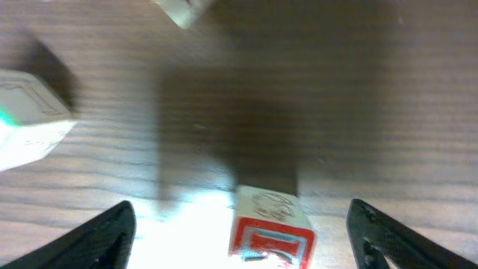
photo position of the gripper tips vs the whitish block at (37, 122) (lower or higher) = Lower
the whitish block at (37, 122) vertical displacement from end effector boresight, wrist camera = Up: 36 mm
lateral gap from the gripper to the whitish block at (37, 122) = Left: 79 mm
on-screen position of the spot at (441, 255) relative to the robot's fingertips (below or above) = Below
